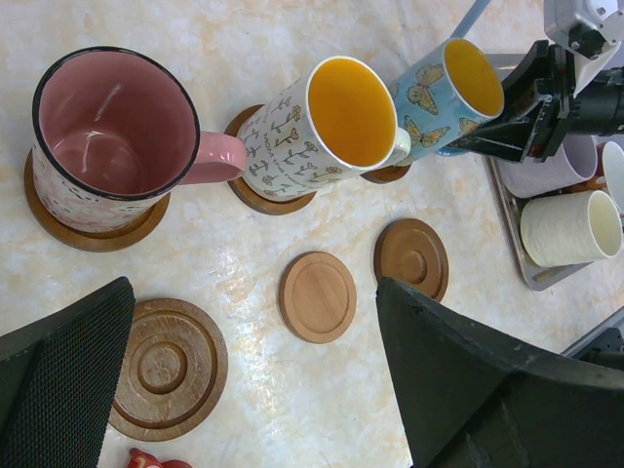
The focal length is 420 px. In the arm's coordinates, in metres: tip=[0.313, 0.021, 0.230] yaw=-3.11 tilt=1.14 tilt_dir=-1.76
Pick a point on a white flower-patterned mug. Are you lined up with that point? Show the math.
White flower-patterned mug: at (326, 107)
Going straight down, the gripper lands at: (138, 310)
Error right in the image: about 0.128 m
Error up in the image: about 0.168 m
Image right, in the arm's axes = (cos(yaw), sin(yaw)) = (cos(-3.11), sin(-3.11)) = (-1.000, -0.032)
Image up, in the arm's axes = (-sin(yaw), cos(yaw)) = (0.032, -1.000)
Move = error right * image right + error up * image up = 0.128 * (-1.000, -0.032) + 0.168 * (0.032, -1.000) = (-0.123, -0.172) m
Goal = tip + move = (0.313, 0.021) + (-0.123, -0.172) = (0.190, -0.151) m
Length of the move = sqrt((-0.123)^2 + (-0.172)^2) = 0.211 m
Lined up (within 0.02 m)? 0.211 >= 0.02, so no
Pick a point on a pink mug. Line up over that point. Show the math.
Pink mug: at (122, 146)
Going straight down, the gripper lands at: (138, 310)
Error right in the image: about -0.025 m
Error up in the image: about 0.126 m
Image right, in the arm's axes = (cos(yaw), sin(yaw)) = (cos(-3.11), sin(-3.11)) = (-1.000, -0.032)
Image up, in the arm's axes = (-sin(yaw), cos(yaw)) = (0.032, -1.000)
Move = error right * image right + error up * image up = -0.025 * (-1.000, -0.032) + 0.126 * (0.032, -1.000) = (0.029, -0.125) m
Goal = tip + move = (0.313, 0.021) + (0.029, -0.125) = (0.342, -0.104) m
Length of the move = sqrt(0.029^2 + (-0.125)^2) = 0.128 m
Lined up already (within 0.02 m)? 0.128 >= 0.02, so no
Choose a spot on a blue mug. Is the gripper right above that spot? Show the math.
Blue mug: at (447, 93)
Going straight down, the gripper lands at: (138, 310)
Error right in the image: about 0.228 m
Error up in the image: about 0.186 m
Image right, in the arm's axes = (cos(yaw), sin(yaw)) = (cos(-3.11), sin(-3.11)) = (-1.000, -0.032)
Image up, in the arm's axes = (-sin(yaw), cos(yaw)) = (0.032, -1.000)
Move = error right * image right + error up * image up = 0.228 * (-1.000, -0.032) + 0.186 * (0.032, -1.000) = (-0.222, -0.193) m
Goal = tip + move = (0.313, 0.021) + (-0.222, -0.193) = (0.091, -0.172) m
Length of the move = sqrt((-0.222)^2 + (-0.193)^2) = 0.294 m
Lined up (within 0.02 m)? 0.294 >= 0.02, so no
